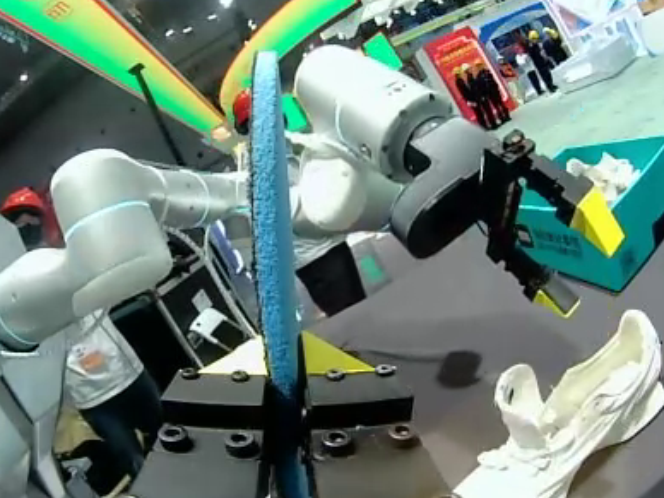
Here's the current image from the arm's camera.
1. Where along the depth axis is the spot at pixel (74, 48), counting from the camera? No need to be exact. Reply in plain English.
Relative to the camera, the spot at pixel (74, 48) sits at a depth of 4.3 m.
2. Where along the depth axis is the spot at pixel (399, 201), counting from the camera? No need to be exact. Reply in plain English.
The camera sees the spot at pixel (399, 201) at a depth of 0.3 m.
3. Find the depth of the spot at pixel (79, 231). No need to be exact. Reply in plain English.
The camera sees the spot at pixel (79, 231) at a depth of 0.3 m.
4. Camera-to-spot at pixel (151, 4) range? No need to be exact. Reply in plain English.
The distance between the lens and the spot at pixel (151, 4) is 4.6 m.
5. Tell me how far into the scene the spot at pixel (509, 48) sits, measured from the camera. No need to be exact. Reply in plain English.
The spot at pixel (509, 48) has a depth from the camera of 6.3 m.
